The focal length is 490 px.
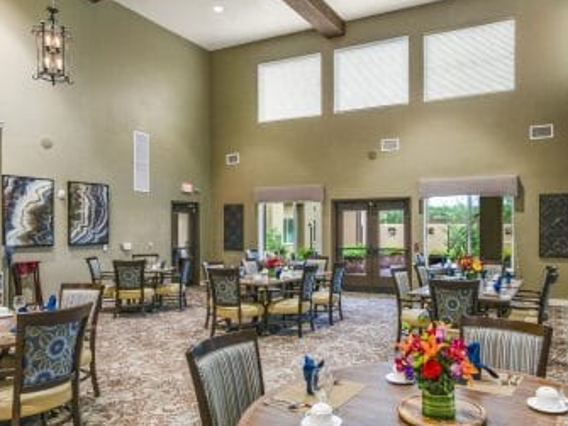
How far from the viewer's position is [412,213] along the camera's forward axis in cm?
1027

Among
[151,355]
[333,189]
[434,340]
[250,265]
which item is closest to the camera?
[434,340]

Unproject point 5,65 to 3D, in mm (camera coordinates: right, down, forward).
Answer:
(-4419, -2351, 8345)

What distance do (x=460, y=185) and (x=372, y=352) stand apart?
5.07 metres

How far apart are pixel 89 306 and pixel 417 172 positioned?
8199 millimetres

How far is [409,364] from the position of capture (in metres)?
1.87

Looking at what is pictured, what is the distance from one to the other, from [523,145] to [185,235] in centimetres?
780

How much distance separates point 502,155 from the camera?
933 cm

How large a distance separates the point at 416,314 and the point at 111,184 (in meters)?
7.00

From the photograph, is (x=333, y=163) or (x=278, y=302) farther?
(x=333, y=163)

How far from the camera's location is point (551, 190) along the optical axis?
884 cm

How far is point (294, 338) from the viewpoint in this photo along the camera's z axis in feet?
21.5

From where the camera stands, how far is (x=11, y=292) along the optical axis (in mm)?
8158

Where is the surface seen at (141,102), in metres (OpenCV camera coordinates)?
(-3.01, -2.35, 10.92)

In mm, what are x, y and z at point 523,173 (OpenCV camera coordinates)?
(4662, -743, 9124)

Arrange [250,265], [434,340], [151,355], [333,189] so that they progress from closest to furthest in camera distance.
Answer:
[434,340]
[151,355]
[250,265]
[333,189]

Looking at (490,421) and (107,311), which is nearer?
(490,421)

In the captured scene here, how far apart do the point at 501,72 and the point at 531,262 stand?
3.79 metres

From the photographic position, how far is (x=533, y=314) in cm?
587

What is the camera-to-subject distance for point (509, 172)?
923cm

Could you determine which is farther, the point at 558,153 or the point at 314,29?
the point at 314,29

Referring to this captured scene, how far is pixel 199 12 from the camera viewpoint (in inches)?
427

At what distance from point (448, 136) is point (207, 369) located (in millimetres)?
8944
